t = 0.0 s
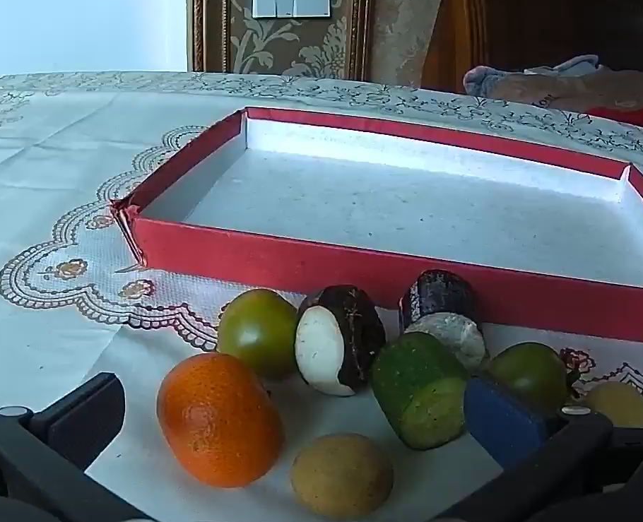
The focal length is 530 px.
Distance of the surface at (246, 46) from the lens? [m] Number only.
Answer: 0.942
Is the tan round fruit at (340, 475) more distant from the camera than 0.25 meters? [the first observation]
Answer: No
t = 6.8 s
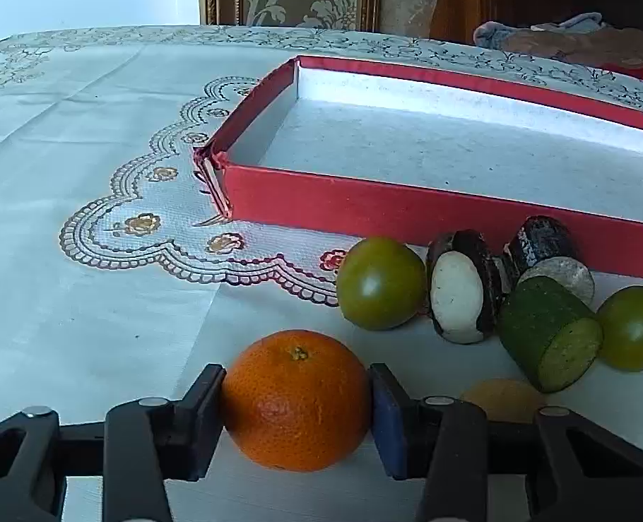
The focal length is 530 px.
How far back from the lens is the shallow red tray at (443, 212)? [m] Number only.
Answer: 0.225
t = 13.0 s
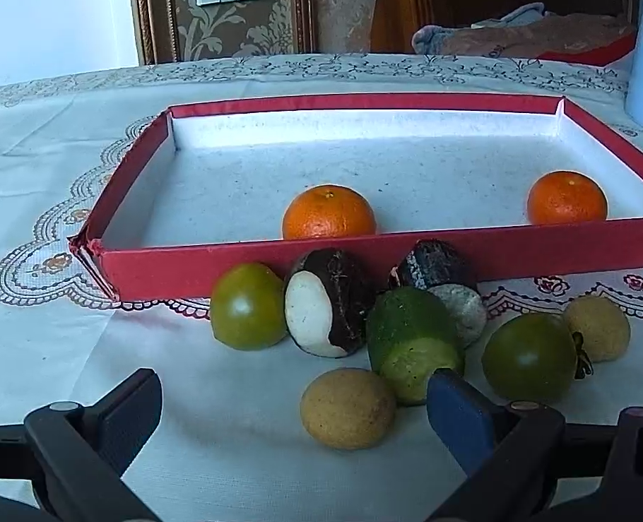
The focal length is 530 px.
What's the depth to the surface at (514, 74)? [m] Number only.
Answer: 0.593
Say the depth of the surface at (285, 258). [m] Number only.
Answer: 0.218
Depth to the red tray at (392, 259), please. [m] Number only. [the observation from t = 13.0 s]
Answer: 0.222
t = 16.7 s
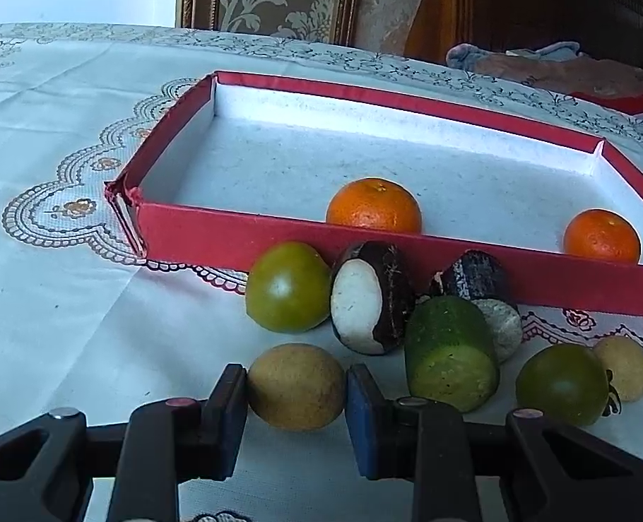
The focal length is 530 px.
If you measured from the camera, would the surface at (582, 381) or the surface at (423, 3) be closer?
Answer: surface at (582, 381)
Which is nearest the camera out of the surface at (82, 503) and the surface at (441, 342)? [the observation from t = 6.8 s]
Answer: surface at (82, 503)
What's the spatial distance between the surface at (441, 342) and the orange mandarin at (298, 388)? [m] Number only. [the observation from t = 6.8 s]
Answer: 0.084
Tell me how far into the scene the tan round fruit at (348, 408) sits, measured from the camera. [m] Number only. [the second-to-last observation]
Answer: 0.162
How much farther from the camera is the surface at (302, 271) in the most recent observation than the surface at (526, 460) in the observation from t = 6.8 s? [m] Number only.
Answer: 0.097
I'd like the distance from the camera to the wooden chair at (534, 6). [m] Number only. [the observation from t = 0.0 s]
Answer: 1.304
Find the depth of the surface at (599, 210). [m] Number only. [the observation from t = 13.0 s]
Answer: 0.251
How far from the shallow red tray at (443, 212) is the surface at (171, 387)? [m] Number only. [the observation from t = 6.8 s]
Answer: 0.133
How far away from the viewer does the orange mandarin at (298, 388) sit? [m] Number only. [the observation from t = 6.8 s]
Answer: 0.127
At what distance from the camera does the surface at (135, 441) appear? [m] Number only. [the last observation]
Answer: 0.084
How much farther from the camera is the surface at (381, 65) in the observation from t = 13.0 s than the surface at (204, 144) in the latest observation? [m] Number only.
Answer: 0.285
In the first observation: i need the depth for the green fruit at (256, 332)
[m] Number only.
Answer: 0.193
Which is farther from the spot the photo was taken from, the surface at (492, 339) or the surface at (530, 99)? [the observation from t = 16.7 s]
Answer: surface at (530, 99)
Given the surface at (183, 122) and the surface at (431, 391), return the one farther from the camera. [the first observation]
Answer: surface at (183, 122)
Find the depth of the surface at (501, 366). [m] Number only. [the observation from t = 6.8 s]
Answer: 0.186
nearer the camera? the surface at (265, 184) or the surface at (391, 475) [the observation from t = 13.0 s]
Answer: surface at (391, 475)
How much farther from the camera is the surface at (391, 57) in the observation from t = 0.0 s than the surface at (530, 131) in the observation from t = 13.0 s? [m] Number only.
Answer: 0.824
